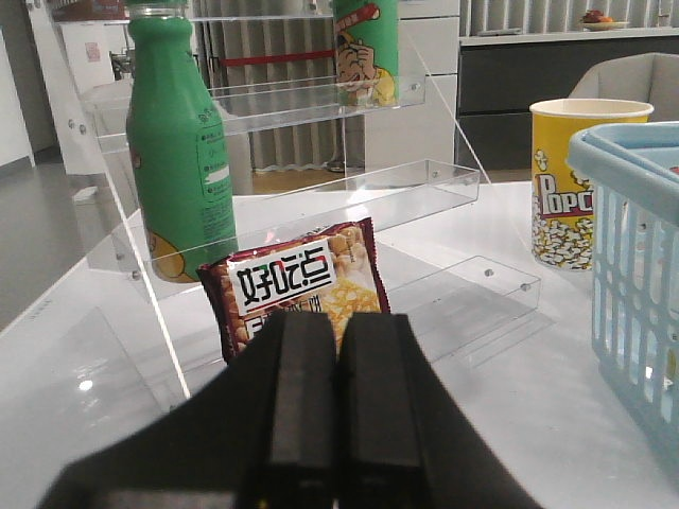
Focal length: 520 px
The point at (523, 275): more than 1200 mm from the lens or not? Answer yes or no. no
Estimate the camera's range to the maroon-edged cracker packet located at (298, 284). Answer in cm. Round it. 37
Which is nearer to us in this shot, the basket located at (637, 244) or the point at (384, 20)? basket located at (637, 244)
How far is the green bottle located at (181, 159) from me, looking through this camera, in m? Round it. 0.35
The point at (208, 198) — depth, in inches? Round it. 14
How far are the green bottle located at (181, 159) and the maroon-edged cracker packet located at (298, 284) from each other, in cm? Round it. 12
